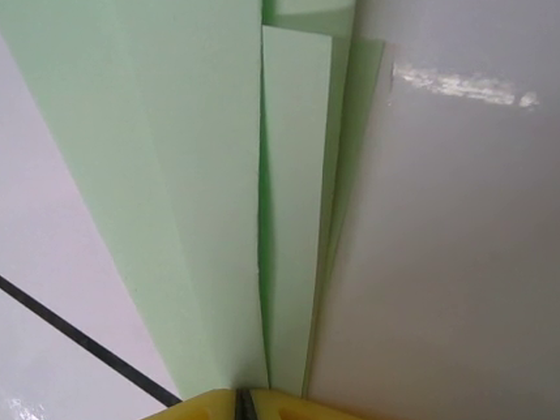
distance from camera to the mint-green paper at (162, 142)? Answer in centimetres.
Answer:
approx. 9 cm
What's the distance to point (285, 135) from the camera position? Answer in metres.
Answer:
approx. 0.07 m
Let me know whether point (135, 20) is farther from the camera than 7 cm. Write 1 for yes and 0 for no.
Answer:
1
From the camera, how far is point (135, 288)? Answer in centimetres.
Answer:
approx. 10 cm
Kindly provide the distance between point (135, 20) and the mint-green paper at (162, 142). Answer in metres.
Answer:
approx. 0.02 m
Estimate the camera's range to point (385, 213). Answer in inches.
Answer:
approx. 3 in
